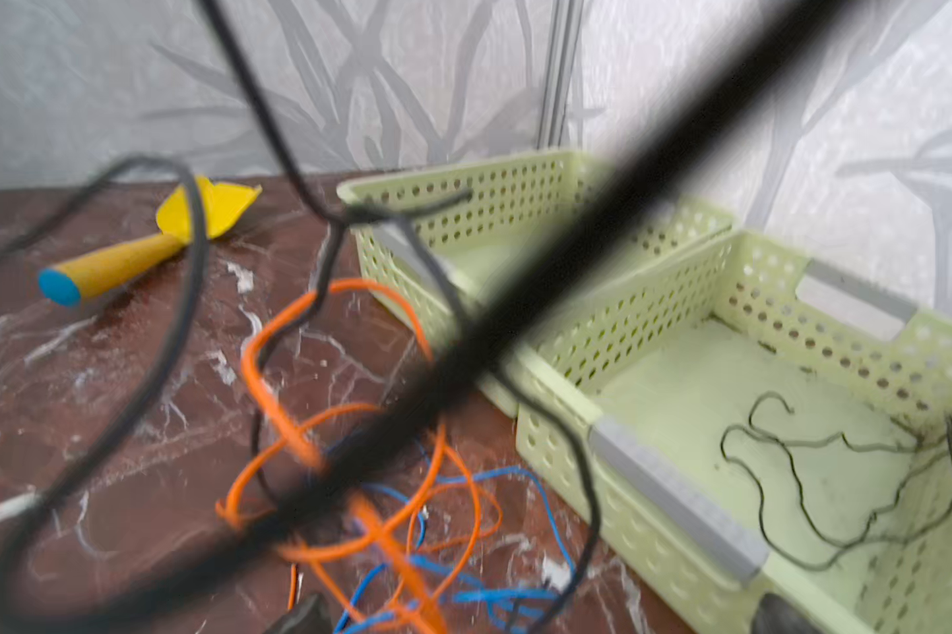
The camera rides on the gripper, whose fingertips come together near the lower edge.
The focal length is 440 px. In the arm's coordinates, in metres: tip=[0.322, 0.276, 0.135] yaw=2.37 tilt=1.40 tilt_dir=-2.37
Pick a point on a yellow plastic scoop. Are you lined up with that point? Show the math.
Yellow plastic scoop: at (84, 277)
Going straight down, the gripper lands: below the image
Gap right in the image ≈ -0.302 m
Gap up in the image ≈ 0.224 m
Image right, in the arm's axes = (cos(yaw), sin(yaw)) = (cos(2.37), sin(2.37)) = (-0.717, 0.697)
Image up, in the arm's axes = (-sin(yaw), cos(yaw)) = (-0.697, -0.717)
Move = gap right × image right + gap up × image up = -0.302 × (-0.717, 0.697) + 0.224 × (-0.697, -0.717) = (0.060, -0.371) m
New position = tip + move = (0.322, 0.276) + (0.060, -0.371) = (0.382, -0.095) m
Length of the move = √(0.060² + (-0.371)²) = 0.376 m
Lined up (within 0.02 m)? 0.376 ≥ 0.02, so no
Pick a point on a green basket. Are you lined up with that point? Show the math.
Green basket: at (655, 362)
Going straight down, the gripper lands: below the image
Gap right in the image ≈ 0.112 m
Gap up in the image ≈ 0.250 m
Image right, in the arm's axes = (cos(yaw), sin(yaw)) = (cos(2.37), sin(2.37)) = (-0.717, 0.697)
Image up, in the arm's axes = (-sin(yaw), cos(yaw)) = (-0.697, -0.717)
Move = gap right × image right + gap up × image up = 0.112 × (-0.717, 0.697) + 0.250 × (-0.697, -0.717) = (-0.255, -0.101) m
New position = tip + move = (0.322, 0.276) + (-0.255, -0.101) = (0.067, 0.175) m
Length of the move = √((-0.255)² + (-0.101)²) = 0.274 m
Lined up (within 0.02 m)? 0.274 ≥ 0.02, so no
